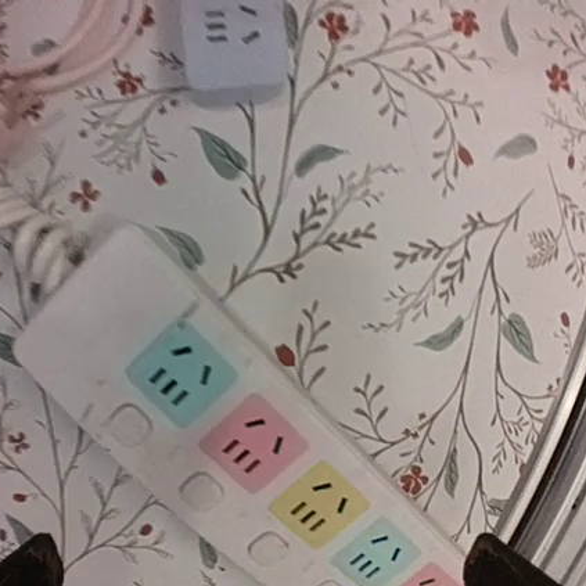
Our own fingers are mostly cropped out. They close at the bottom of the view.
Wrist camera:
Which lies nearer to the arm's fingertips, the floral cloth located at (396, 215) or the yellow cube socket? Reply in plain English.
=> When the floral cloth and the yellow cube socket are compared by distance to the fingertips, the closer is the yellow cube socket.
